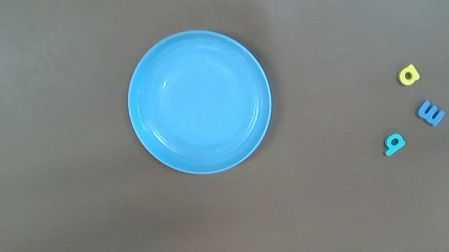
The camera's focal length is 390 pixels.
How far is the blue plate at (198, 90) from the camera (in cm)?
54.1
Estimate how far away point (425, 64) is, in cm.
53.9
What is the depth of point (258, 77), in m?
0.530
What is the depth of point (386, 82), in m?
0.546
